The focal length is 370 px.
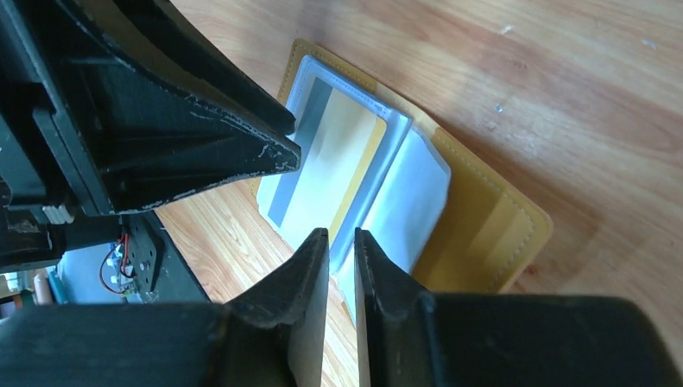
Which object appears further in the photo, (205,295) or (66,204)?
(205,295)

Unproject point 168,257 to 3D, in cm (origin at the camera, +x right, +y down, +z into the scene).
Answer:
(-17.0, 6.4, 36.4)

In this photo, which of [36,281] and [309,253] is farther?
[36,281]

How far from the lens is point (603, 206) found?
11.8 cm

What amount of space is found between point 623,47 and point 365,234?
98mm

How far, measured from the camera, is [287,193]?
205mm

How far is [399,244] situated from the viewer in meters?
0.160

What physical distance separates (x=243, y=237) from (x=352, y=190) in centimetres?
12.9

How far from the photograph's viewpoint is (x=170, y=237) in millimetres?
362

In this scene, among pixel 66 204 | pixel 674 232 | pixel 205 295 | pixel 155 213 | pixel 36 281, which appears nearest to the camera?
pixel 674 232

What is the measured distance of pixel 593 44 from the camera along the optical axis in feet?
0.375

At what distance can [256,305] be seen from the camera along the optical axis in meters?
0.074

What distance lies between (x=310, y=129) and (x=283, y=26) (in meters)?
0.069

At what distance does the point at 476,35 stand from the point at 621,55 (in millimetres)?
47

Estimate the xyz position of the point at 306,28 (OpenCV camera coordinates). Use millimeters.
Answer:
(-19, -89, 198)

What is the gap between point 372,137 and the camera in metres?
0.162

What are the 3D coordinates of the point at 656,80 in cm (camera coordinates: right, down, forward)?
(9.1, -3.2, 10.6)

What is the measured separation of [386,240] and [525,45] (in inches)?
3.63

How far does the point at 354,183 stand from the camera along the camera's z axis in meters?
0.172

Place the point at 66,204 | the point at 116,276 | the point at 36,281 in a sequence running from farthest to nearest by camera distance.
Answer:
the point at 36,281 > the point at 116,276 > the point at 66,204

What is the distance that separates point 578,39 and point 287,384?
0.129 meters

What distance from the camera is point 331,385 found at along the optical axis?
0.224 meters
